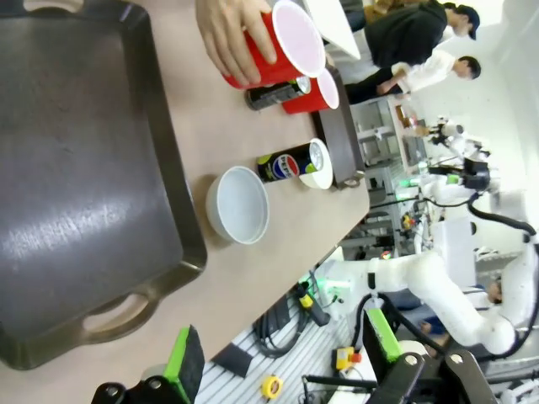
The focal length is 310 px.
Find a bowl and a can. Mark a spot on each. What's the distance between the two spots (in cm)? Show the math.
Bowl: pixel (237, 199), depth ≈ 47.6 cm
Can: pixel (263, 97), depth ≈ 51.6 cm
Offset in the image plane ≈ 18.8 cm
Depth offset = 51.6 − 47.6 = 4.0 cm
Straight-line distance = √(offset in the image plane² + depth offset²) = √(18.8² + 4.0²) = 19.2 cm
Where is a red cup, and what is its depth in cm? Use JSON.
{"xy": [322, 97], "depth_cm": 57.7}
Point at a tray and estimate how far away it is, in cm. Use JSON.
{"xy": [99, 231], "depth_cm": 31.4}
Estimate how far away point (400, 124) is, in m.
1.92
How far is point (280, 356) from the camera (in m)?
0.74
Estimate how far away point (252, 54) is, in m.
0.31
